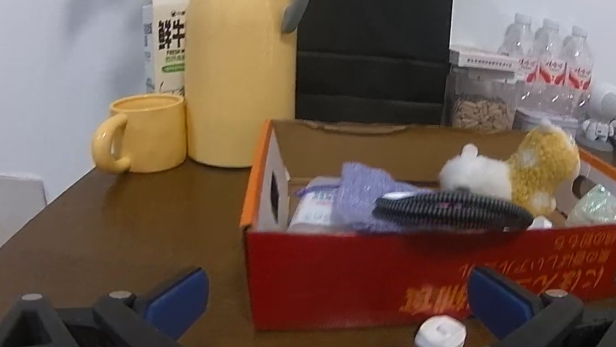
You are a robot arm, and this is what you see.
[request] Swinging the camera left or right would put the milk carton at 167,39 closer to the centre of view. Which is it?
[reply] Left
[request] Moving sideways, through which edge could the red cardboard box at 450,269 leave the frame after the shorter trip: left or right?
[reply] Right
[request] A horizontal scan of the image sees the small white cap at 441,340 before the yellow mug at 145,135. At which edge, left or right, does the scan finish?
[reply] Left
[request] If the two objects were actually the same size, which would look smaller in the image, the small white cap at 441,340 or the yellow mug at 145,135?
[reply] The yellow mug
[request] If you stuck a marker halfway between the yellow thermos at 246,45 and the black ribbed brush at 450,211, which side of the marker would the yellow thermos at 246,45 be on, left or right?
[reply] Left
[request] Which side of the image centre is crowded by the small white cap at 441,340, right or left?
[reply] Right
